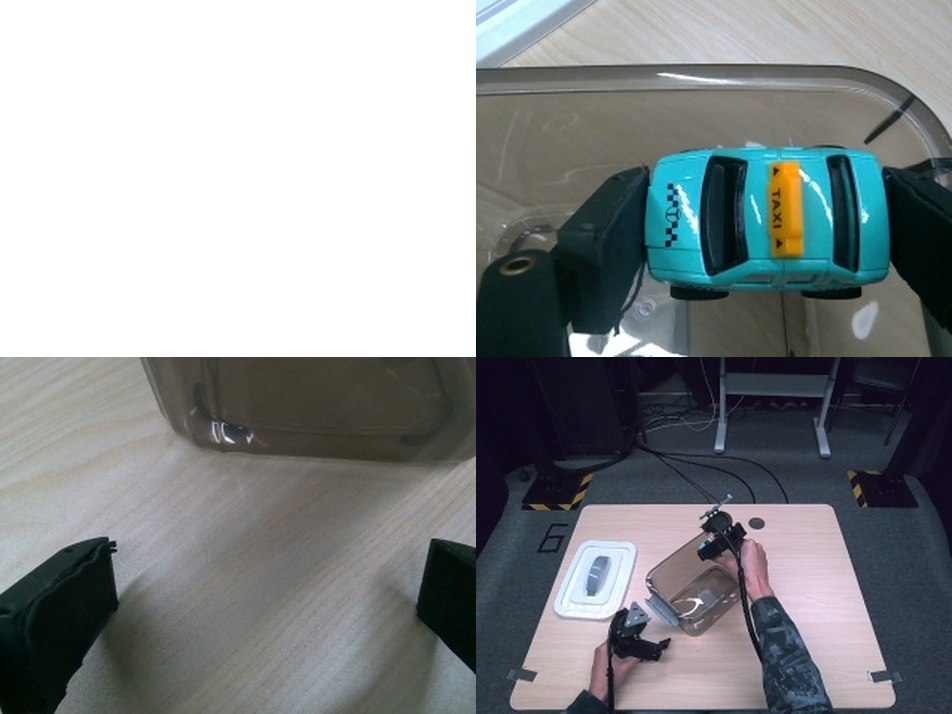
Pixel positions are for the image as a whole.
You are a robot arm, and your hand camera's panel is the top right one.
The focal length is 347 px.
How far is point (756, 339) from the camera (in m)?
0.205
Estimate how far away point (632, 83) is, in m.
0.114
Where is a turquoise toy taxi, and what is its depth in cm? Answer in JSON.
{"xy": [766, 214], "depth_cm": 7.7}
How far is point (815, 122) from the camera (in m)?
0.130
